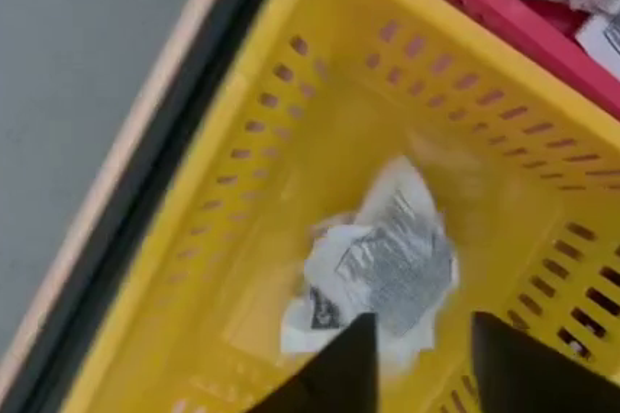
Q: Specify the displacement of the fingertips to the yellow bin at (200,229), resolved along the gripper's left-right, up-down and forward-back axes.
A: Move the gripper 0.052 m left, 0.021 m up and 0.009 m forward.
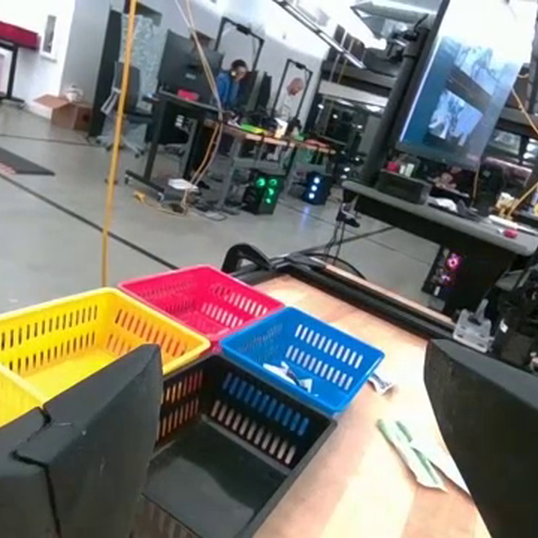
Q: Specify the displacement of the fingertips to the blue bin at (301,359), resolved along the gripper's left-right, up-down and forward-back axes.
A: Move the gripper 0.046 m right, 0.204 m down and 0.354 m forward.
